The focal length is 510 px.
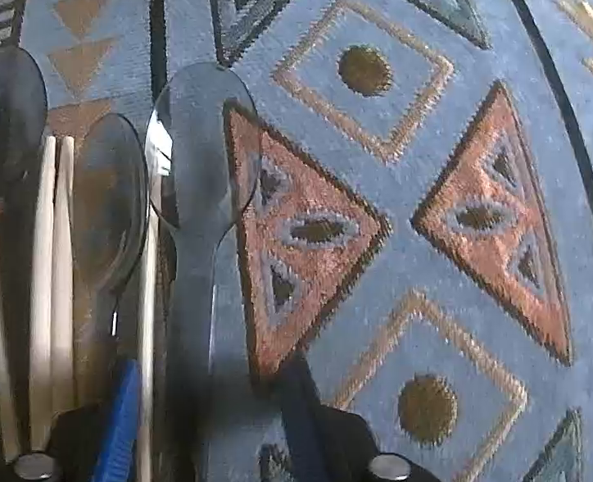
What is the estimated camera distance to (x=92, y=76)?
0.515ft

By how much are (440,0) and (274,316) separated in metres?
0.121

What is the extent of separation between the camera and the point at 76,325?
134 millimetres

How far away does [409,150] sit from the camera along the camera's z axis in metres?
0.144

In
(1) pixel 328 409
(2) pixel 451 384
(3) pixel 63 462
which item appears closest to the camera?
(3) pixel 63 462

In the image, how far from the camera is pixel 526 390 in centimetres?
12.5

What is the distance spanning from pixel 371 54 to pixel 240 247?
0.075 meters

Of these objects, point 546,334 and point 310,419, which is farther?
point 546,334

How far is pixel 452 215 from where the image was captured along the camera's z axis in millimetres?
138

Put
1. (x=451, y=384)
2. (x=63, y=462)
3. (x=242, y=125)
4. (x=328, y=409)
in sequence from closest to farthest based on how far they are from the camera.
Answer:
(x=63, y=462) → (x=328, y=409) → (x=451, y=384) → (x=242, y=125)

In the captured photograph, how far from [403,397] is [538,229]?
62mm

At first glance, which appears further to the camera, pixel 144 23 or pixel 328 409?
pixel 144 23

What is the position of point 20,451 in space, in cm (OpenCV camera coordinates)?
(-8.0, 6.3, 12.4)

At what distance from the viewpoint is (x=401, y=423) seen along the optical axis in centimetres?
12.4

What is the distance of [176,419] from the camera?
127mm

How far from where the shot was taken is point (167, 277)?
13.7 centimetres

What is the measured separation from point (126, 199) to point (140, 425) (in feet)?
0.216

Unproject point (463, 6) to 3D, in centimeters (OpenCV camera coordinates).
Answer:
(6.1, -8.1, 15.7)

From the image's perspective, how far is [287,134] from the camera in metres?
0.147

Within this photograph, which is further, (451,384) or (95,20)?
(95,20)

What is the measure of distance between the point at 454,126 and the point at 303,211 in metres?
0.053

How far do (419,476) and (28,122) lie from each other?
0.160 meters

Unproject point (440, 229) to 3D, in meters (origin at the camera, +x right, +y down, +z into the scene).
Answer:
(0.040, -0.003, 0.137)
